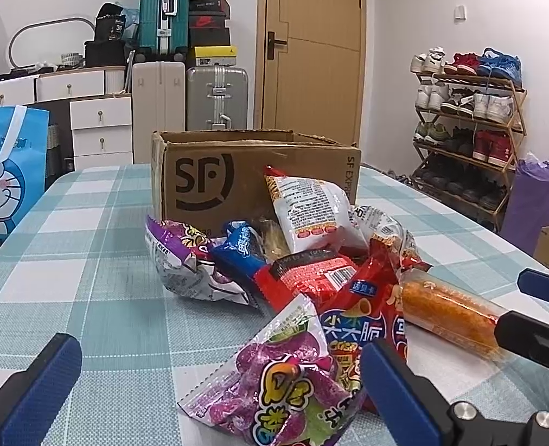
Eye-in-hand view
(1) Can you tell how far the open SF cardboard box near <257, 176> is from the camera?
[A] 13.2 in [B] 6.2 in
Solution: [A] 13.2 in
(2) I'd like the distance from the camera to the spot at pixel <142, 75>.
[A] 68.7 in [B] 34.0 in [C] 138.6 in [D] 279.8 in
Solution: [A] 68.7 in
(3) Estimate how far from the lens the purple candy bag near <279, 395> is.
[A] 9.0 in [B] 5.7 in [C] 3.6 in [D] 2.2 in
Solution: [B] 5.7 in
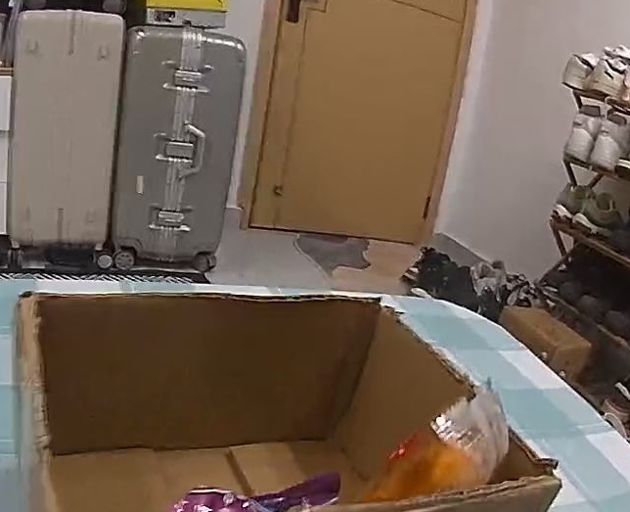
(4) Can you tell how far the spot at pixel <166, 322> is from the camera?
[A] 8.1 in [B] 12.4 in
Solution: [B] 12.4 in
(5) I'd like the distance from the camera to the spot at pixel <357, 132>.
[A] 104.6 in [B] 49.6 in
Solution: [A] 104.6 in
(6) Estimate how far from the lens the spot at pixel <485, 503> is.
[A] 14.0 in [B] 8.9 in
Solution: [B] 8.9 in
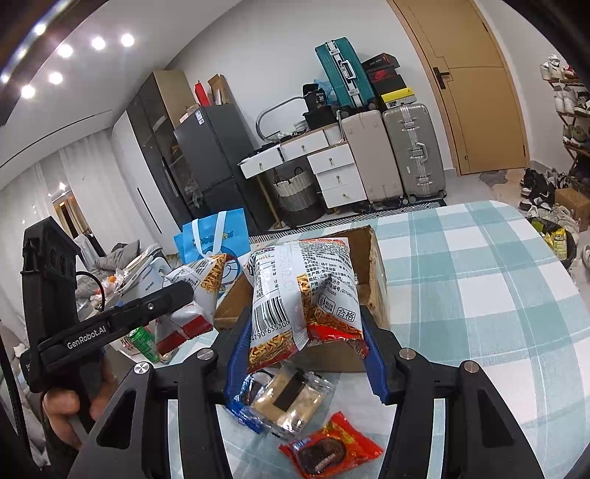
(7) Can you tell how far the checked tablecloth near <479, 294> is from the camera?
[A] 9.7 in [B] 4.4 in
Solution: [A] 9.7 in
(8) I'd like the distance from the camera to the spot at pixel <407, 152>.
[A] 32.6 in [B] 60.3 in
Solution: [B] 60.3 in
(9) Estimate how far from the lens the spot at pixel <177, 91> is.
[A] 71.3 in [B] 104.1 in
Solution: [A] 71.3 in
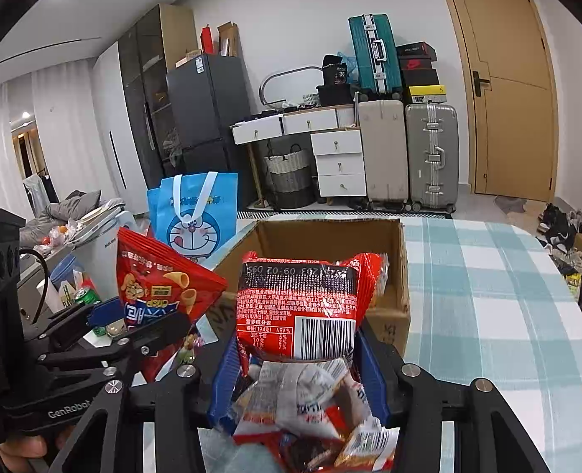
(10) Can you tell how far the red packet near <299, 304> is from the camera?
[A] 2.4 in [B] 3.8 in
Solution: [B] 3.8 in
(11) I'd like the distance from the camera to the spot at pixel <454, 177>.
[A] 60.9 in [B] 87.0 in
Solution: [A] 60.9 in
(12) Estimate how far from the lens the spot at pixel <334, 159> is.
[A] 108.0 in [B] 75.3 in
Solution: [B] 75.3 in
